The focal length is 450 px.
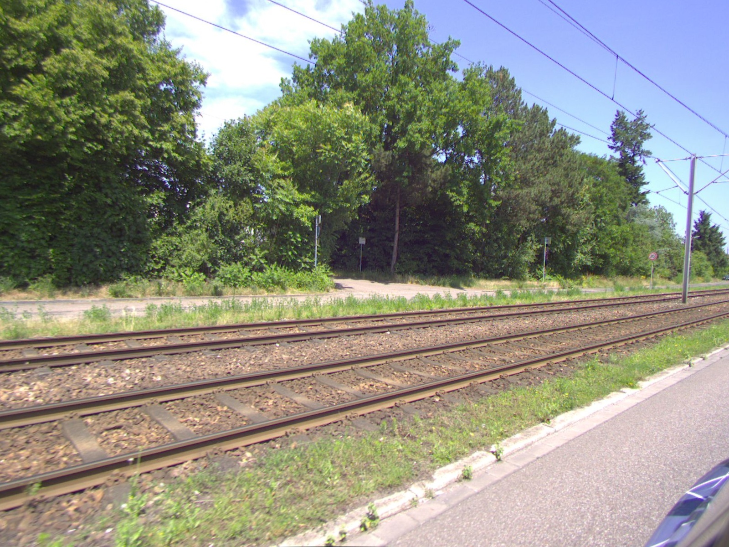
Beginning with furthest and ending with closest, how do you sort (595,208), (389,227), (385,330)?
1. (595,208)
2. (389,227)
3. (385,330)

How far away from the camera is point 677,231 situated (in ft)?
220

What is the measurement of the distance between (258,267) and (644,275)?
50135mm

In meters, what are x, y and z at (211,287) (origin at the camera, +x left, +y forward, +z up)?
(5.75, 16.67, -0.52)

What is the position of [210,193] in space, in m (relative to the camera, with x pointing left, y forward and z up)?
(6.21, 17.82, 3.11)

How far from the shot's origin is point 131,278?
15.4 m

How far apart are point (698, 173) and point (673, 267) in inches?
1906

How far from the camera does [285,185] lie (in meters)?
19.2

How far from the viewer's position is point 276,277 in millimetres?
19123

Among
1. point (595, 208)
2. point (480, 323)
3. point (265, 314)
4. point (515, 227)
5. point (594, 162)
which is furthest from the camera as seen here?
point (594, 162)

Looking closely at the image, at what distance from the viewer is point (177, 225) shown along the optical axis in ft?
61.1

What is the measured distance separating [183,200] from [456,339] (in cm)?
1459

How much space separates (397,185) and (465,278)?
8.06 meters

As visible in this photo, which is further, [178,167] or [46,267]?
[178,167]

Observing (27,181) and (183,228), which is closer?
(27,181)

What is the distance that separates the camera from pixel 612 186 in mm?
43418

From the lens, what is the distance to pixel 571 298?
2230 centimetres

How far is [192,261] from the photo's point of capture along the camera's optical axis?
17.3 m

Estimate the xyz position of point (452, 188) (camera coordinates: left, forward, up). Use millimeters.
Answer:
(-5672, 29709, 5296)

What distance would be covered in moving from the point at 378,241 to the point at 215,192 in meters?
16.3

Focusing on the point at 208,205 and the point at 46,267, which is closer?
the point at 46,267

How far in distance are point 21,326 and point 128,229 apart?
28.5 feet

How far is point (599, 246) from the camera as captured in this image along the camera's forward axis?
140ft
